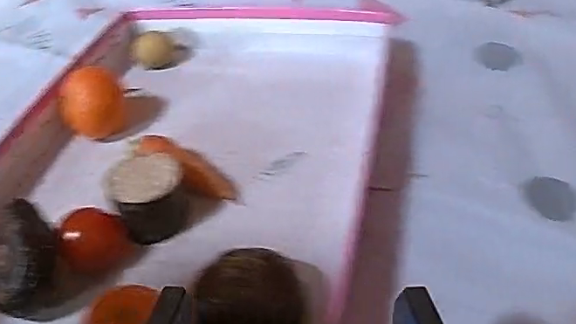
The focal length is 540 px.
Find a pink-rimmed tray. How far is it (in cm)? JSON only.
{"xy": [272, 92], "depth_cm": 31.3}
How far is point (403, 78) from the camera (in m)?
0.32
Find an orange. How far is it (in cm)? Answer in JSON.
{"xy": [88, 99], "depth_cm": 27.4}
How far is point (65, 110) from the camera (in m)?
0.28
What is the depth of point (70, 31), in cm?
40.7
